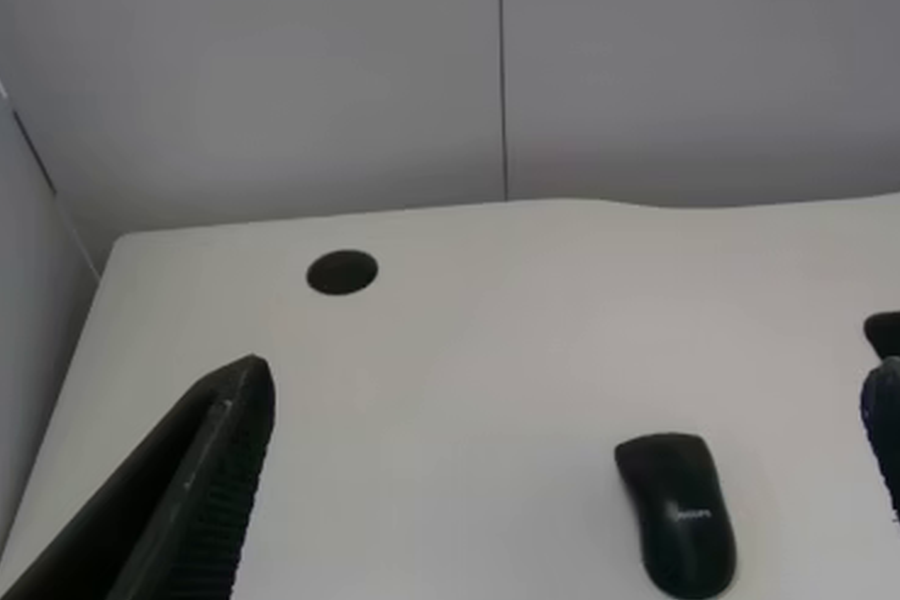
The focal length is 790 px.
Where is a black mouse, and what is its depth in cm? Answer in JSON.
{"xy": [664, 459], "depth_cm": 47.7}
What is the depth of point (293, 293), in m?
0.64
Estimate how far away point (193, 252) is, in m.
0.68
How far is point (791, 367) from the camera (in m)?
0.57
